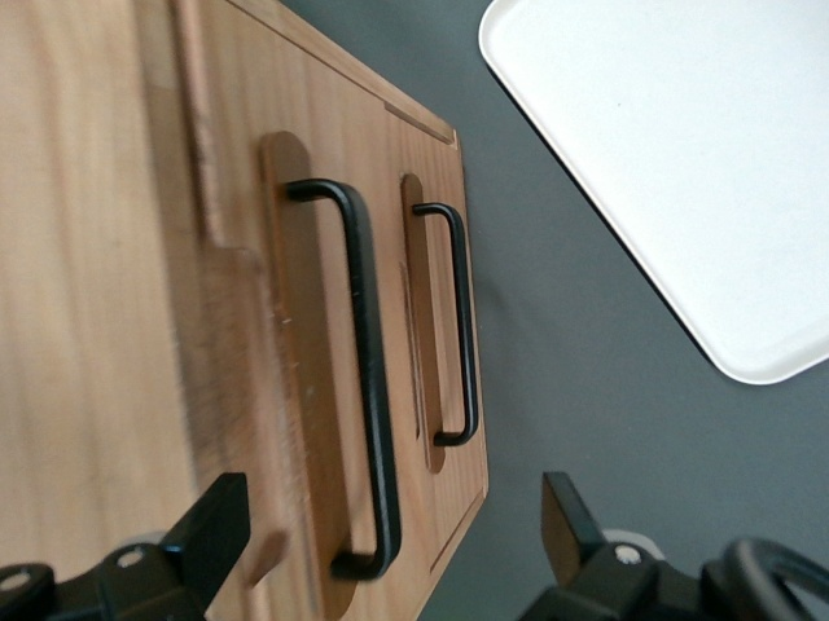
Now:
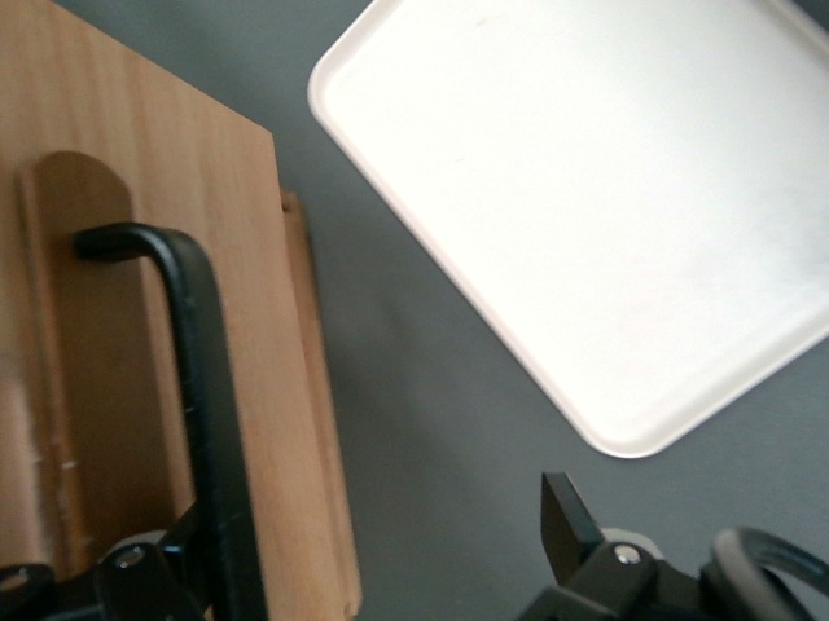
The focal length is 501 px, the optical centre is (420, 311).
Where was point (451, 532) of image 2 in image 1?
[575, 436]
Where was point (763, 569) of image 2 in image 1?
on the gripper
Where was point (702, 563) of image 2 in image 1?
[811, 481]
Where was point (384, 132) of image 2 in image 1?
[546, 73]
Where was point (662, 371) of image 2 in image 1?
[796, 309]
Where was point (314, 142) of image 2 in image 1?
[476, 81]
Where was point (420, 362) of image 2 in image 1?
[561, 288]
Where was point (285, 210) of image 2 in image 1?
[450, 143]
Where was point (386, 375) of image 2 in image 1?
[528, 298]
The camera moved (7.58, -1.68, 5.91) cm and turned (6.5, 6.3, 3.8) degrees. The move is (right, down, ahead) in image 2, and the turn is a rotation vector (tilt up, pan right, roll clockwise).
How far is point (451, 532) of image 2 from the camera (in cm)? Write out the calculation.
Match in image 1: (575, 436)
Lens distortion: small
Corrected for the turn = (575, 436) rotated by (-6.5, -6.3, -3.8) degrees = (530, 485)
Shift in x = 530 - 451 = 79 px
Pixels from centre = 530 - 420 = 110 px
Depth = (focal length * move right - pixels from centre * move ahead) / shift = (501 * 7.58 - 110 * 5.91) / 79 = (3797.58 - 650.1) / 79 = 3147.48 / 79 = 39.8 cm
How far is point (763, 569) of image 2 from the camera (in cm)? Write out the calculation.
Match in image 1: it moves with the camera, so can't triangulate
Depth by eye: about 9.1 cm
